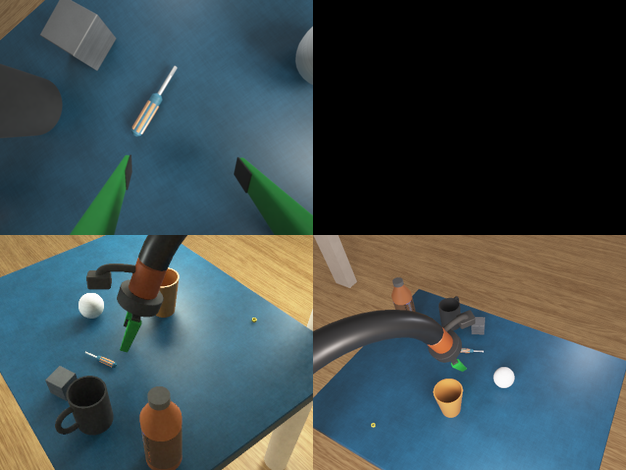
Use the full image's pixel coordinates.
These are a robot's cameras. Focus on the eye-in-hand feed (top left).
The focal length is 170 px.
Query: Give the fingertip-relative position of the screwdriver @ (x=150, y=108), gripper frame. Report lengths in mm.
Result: Approximately 26 mm left, 32 mm up and 41 mm forward.
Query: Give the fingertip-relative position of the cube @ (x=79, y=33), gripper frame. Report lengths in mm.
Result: Approximately 86 mm left, 95 mm up and 47 mm forward.
